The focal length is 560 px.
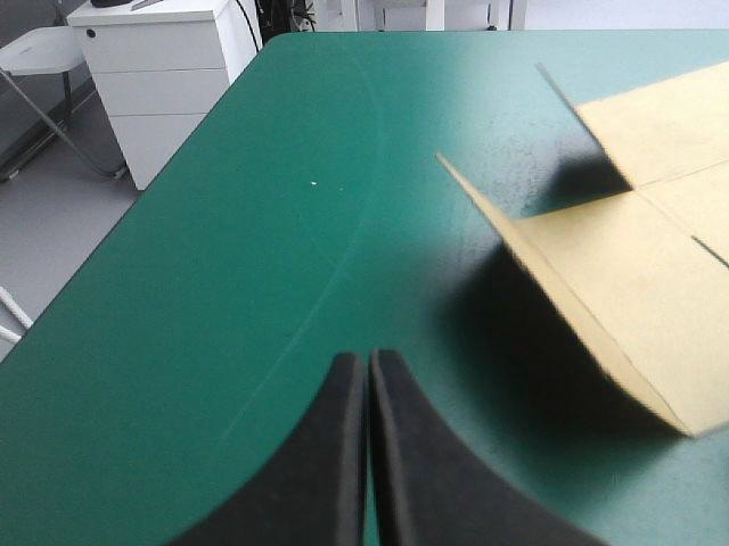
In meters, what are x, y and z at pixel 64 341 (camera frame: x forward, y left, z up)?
(0.372, 0.194, -0.064)

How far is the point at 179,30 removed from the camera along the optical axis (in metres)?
1.45

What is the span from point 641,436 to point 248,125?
1.455ft

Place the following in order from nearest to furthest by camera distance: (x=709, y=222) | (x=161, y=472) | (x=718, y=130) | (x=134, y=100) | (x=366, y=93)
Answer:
(x=161, y=472), (x=709, y=222), (x=718, y=130), (x=366, y=93), (x=134, y=100)

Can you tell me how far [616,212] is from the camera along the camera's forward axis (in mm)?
424

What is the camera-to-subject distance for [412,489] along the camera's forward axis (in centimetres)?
6.9

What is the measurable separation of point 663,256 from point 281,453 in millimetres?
375

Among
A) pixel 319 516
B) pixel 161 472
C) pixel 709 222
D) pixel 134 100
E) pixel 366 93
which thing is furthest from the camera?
pixel 134 100

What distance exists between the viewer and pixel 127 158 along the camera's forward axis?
1.74 meters

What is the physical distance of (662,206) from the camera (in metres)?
0.42

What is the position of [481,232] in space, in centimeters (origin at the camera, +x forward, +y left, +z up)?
(41.9, -9.0, 0.9)

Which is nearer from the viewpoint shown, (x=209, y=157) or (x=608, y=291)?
(x=608, y=291)

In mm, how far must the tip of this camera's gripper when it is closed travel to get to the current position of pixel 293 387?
219

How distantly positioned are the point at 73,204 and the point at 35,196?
0.566 feet

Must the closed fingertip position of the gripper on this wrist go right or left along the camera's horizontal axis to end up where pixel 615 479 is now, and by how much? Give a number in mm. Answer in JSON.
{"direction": "right", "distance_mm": 121}

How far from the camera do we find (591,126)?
1.686ft

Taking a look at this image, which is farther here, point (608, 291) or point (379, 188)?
point (379, 188)

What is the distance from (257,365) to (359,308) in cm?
7.5

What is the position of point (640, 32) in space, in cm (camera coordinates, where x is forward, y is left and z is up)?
(66.7, -32.9, 25.0)

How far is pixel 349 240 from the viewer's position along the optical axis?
426mm

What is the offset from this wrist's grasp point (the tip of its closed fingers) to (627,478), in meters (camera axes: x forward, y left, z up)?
(0.154, -0.127, -0.081)

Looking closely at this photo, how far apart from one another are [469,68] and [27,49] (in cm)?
175.7

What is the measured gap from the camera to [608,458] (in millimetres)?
282

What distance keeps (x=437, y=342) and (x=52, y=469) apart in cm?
22.3

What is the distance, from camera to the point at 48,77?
2.32 m

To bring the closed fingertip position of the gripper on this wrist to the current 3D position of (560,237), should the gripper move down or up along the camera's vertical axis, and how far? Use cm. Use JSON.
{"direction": "up", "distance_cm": 3.7}
